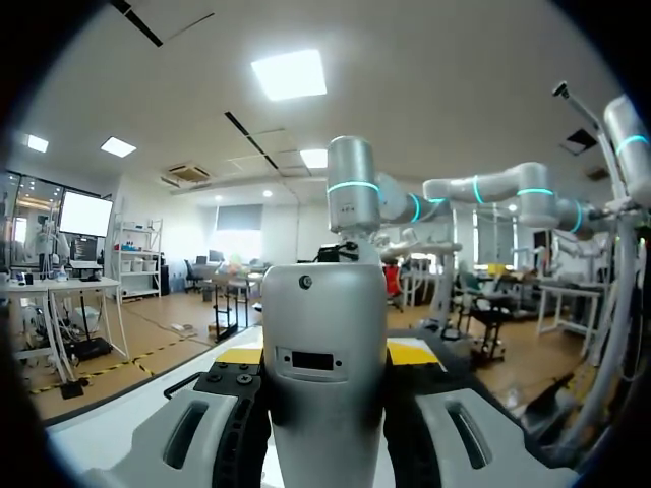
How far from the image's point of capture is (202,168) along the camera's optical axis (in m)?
3.280

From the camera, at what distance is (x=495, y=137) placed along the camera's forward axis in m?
1.891

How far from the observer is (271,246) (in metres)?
5.323

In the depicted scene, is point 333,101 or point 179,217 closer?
point 333,101

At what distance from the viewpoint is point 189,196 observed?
178.35 inches

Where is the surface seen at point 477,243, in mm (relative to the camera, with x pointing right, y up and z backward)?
(3822, 214, -4668)

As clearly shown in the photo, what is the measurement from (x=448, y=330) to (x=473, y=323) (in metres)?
1.281

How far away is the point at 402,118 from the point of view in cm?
206.1

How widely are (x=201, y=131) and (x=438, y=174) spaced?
3903mm

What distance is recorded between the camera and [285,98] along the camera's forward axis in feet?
5.858

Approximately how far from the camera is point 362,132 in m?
2.471

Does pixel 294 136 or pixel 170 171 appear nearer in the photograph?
pixel 294 136

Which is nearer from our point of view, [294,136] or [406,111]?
[406,111]

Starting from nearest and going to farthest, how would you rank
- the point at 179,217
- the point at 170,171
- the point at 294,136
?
the point at 294,136 → the point at 170,171 → the point at 179,217

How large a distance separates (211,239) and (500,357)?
656.7cm

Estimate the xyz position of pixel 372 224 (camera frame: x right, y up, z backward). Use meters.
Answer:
(0.074, 0.048, -0.372)

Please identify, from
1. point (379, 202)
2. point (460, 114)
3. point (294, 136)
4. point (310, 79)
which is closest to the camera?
point (379, 202)

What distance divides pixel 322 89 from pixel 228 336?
2873mm

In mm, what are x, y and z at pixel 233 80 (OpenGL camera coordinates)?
(-917, 1618, -1399)

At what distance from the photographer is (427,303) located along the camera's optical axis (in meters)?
4.554

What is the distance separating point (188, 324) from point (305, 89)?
325.6 cm

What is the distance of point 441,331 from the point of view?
1871 millimetres

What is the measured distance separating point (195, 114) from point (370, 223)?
2670 millimetres
